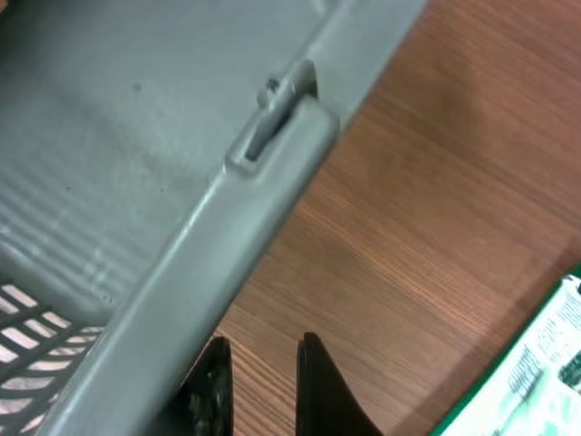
If you measured from the camera, would the spot at pixel (107, 206) or the spot at pixel (499, 133) be closer? Answer in a sentence. Answer: Depth-wise, of the spot at pixel (107, 206) and the spot at pixel (499, 133), the nearer is the spot at pixel (107, 206).
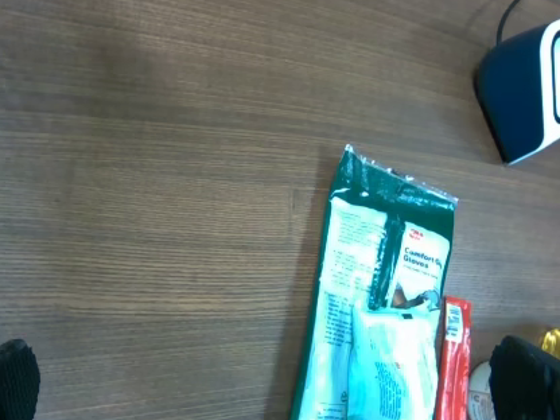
If you measured from the camera, would the spot at pixel (419, 72) or the spot at pixel (376, 295) be closer? Answer in a sentence. Answer: Depth-wise, of the spot at pixel (419, 72) and the spot at pixel (376, 295), the nearer is the spot at pixel (376, 295).
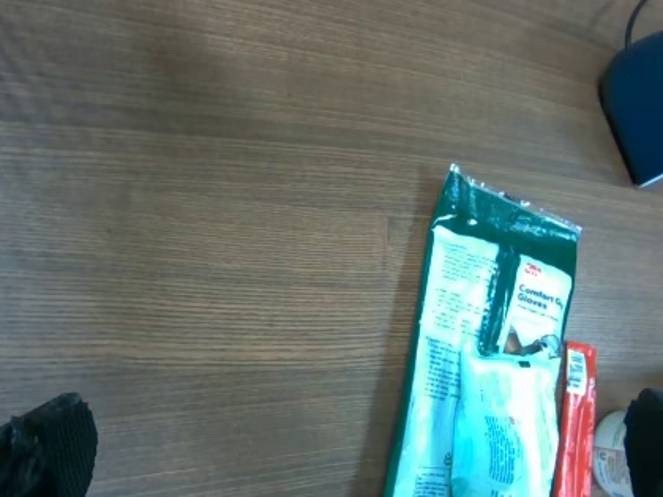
If you measured from the camera, would the spot at pixel (43, 459) or the spot at pixel (254, 396) be closer? Answer in a sentence. Answer: Depth-wise, of the spot at pixel (43, 459) and the spot at pixel (254, 396), the nearer is the spot at pixel (43, 459).
